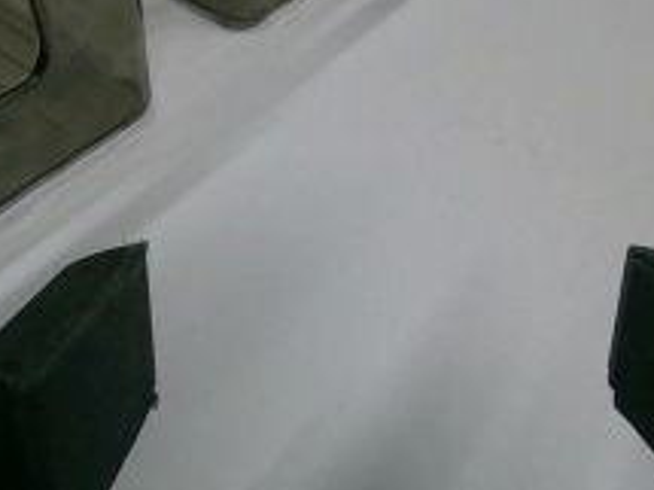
Operator: Less than 110 millimetres from the camera: is that where pixel x=135, y=31 is?
[a] Yes
[b] No
Robot: b
Operator: Along the viewing direction, how far away is pixel x=381, y=327?
[a] 166 millimetres
[b] 275 millimetres
Robot: a
Operator: is pixel x=211, y=254 behind pixel x=31, y=372 depth-wise
[a] Yes
[b] No
Robot: a
